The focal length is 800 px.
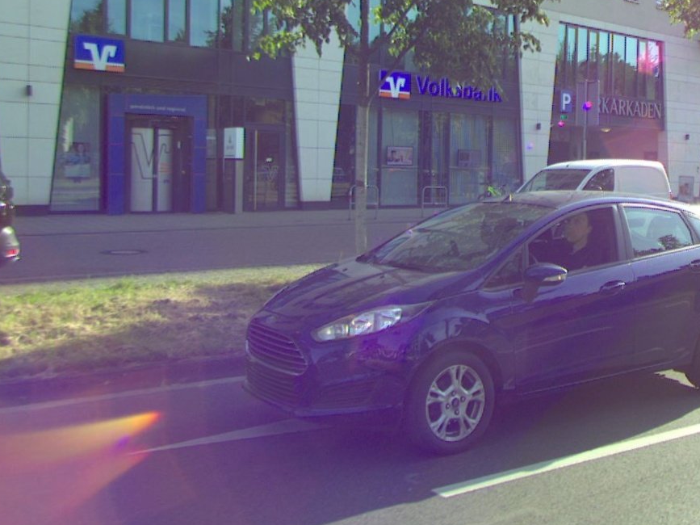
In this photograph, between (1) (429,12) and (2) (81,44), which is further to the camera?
(2) (81,44)

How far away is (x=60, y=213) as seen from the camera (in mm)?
20827

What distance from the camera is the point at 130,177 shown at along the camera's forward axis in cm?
2167

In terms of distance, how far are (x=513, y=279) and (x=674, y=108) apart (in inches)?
1269

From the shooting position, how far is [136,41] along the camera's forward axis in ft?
69.9

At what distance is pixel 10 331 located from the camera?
7.22 metres

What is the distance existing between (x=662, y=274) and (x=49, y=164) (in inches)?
703

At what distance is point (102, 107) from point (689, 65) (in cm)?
2533

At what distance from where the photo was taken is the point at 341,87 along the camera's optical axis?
2460 centimetres

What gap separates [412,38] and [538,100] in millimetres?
20723

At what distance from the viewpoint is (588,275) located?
508 centimetres

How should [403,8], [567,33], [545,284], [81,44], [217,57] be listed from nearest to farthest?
1. [545,284]
2. [403,8]
3. [81,44]
4. [217,57]
5. [567,33]

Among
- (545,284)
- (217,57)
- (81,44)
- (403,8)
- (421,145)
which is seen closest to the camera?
(545,284)

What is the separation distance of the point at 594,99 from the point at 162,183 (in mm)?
14146

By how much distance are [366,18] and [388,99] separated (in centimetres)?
1578

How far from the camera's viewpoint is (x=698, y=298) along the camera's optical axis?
5.54 metres

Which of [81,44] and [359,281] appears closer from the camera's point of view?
[359,281]

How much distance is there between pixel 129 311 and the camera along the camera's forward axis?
820 cm

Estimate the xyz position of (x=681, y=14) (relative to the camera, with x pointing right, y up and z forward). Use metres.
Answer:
(6.49, 4.66, 14.71)

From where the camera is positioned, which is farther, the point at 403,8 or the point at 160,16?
the point at 160,16

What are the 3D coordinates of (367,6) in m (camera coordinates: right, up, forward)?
(0.21, 2.88, 9.25)

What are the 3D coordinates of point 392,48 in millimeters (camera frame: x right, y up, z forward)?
(551, 2649, 10196)

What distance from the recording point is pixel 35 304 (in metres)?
8.30
